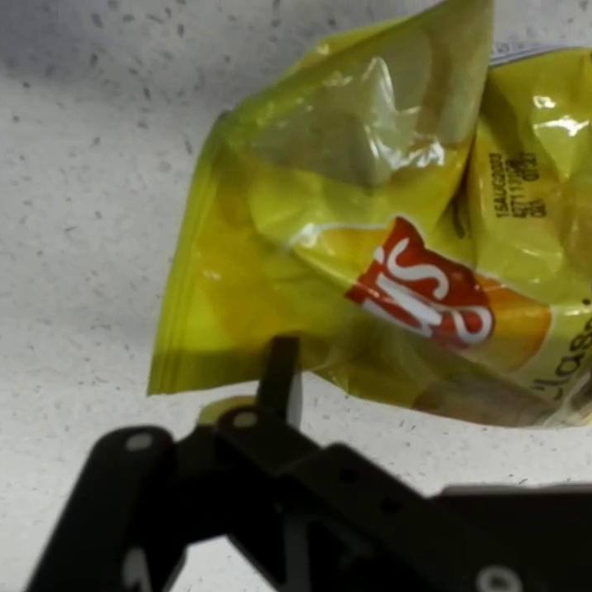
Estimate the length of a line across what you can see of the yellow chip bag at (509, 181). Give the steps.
Actual size ≈ 9.2 cm
Edge pixels: (487, 424), (522, 50)
Apparent size = √((522 - 487)² + (424 - 50)²) = 376 px
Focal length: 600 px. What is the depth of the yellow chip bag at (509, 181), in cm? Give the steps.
Distance = focal length · actual size / apparent size = 600 · 9.2 / 376 = 14.7 cm
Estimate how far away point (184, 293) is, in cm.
13.8
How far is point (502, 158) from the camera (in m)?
0.135
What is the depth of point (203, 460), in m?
0.109
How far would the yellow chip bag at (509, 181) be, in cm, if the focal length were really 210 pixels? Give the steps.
Distance = focal length · actual size / apparent size = 210 · 9.2 / 376 = 5.1 cm
